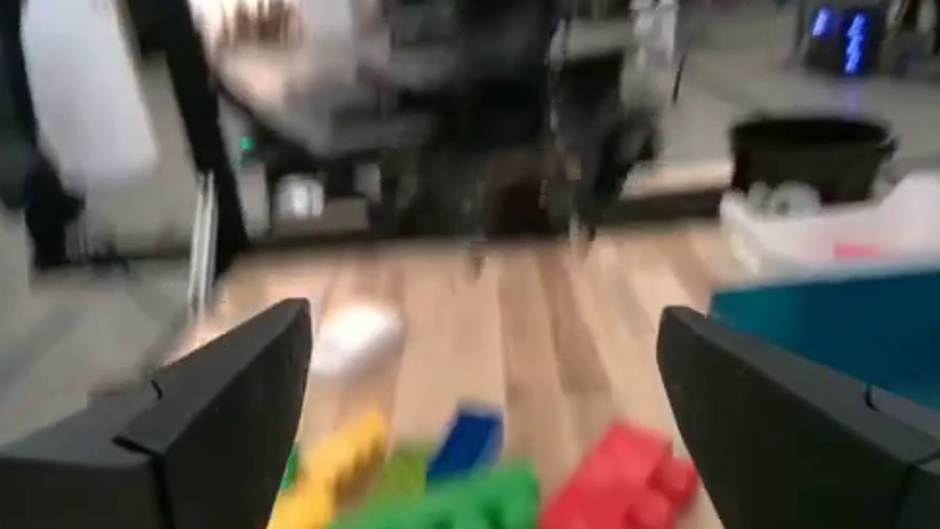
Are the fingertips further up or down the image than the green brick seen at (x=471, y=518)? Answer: up
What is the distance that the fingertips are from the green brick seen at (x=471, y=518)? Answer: 28 centimetres
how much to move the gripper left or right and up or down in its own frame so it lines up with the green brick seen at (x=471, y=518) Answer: 1 centimetre right, 22 centimetres down
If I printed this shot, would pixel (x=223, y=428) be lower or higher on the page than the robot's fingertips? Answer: lower
